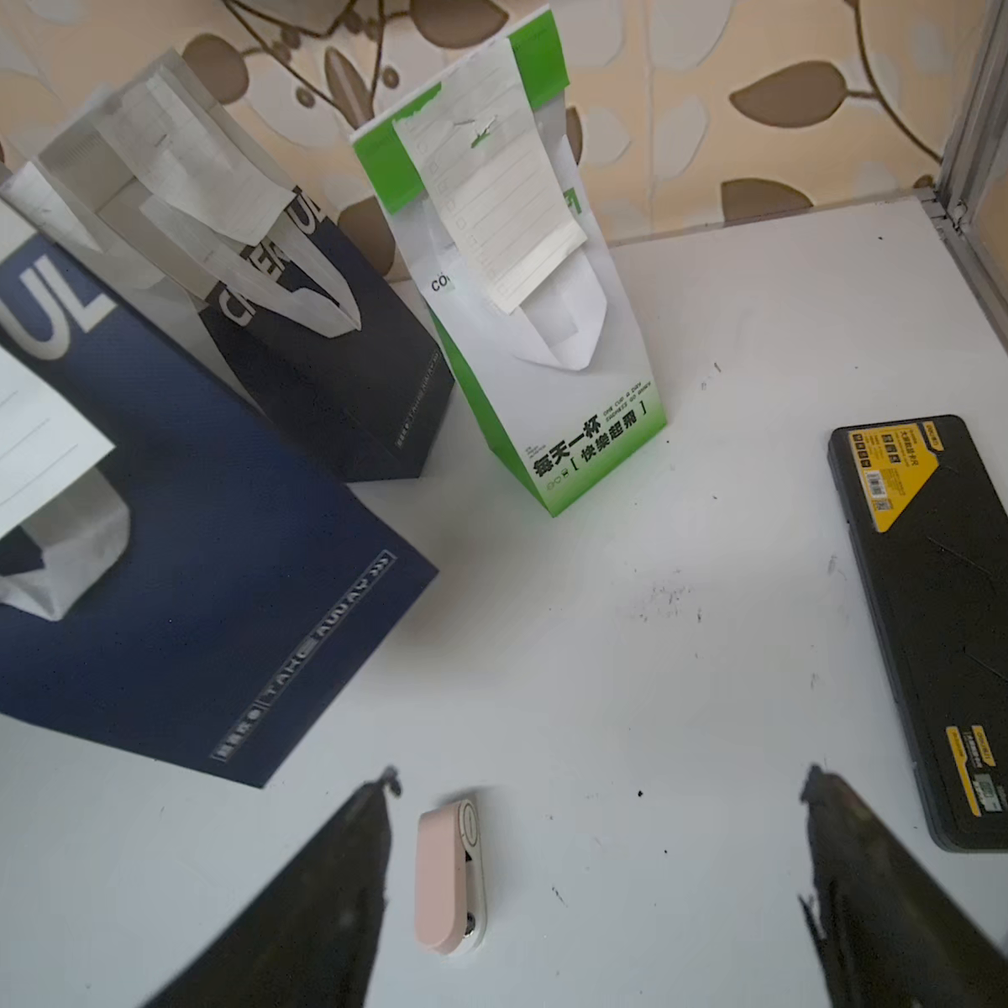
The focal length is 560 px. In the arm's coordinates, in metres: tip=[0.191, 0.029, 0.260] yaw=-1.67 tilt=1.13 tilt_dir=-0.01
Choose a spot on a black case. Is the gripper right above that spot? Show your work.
Black case: pixel (992, 698)
Where the gripper would land: (686, 913)
Gap right in the image ≈ 0.171 m
Gap up in the image ≈ 0.086 m
Image right, in the arm's axes = (cos(yaw), sin(yaw)) = (cos(-1.67), sin(-1.67)) = (-0.099, -0.995)
Image up, in the arm's axes = (-sin(yaw), cos(yaw)) = (0.995, -0.099)
Move = gap right · image right + gap up · image up = 0.171 · (-0.099, -0.995) + 0.086 · (0.995, -0.099) = (0.069, -0.179) m
Target = tip + move = (0.191, 0.029) + (0.069, -0.179) = (0.260, -0.150) m
Distance to move = √(0.069² + (-0.179)²) = 0.192 m
Lined up (within 0.02 m)? 0.192 ≥ 0.02, so no
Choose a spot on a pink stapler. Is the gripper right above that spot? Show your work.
Pink stapler: pixel (449, 890)
Where the gripper would land: (686, 913)
Gap right in the image ≈ -0.119 m
Gap up in the image ≈ 0.008 m
Image right, in the arm's axes = (cos(yaw), sin(yaw)) = (cos(-1.67), sin(-1.67)) = (-0.099, -0.995)
Image up, in the arm's axes = (-sin(yaw), cos(yaw)) = (0.995, -0.099)
Move = gap right · image right + gap up · image up = -0.119 · (-0.099, -0.995) + 0.008 · (0.995, -0.099) = (0.020, 0.118) m
Target = tip + move = (0.191, 0.029) + (0.020, 0.118) = (0.211, 0.147) m
Distance to move = √(0.020² + 0.118²) = 0.120 m
Lined up (within 0.02 m)? 0.120 ≥ 0.02, so no
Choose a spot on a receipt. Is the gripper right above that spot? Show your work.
Receipt: pixel (471, 141)
Where the gripper would land: (686, 913)
Gap right in the image ≈ -0.063 m
Gap up in the image ≈ 0.284 m
Image right, in the arm's axes = (cos(yaw), sin(yaw)) = (cos(-1.67), sin(-1.67)) = (-0.099, -0.995)
Image up, in the arm's axes = (-sin(yaw), cos(yaw)) = (0.995, -0.099)
Move = gap right · image right + gap up · image up = -0.063 · (-0.099, -0.995) + 0.284 · (0.995, -0.099) = (0.289, 0.035) m
Target = tip + move = (0.191, 0.029) + (0.289, 0.035) = (0.480, 0.064) m
Distance to move = √(0.289² + 0.035²) = 0.291 m
Lined up (within 0.02 m)? 0.291 ≥ 0.02, so no
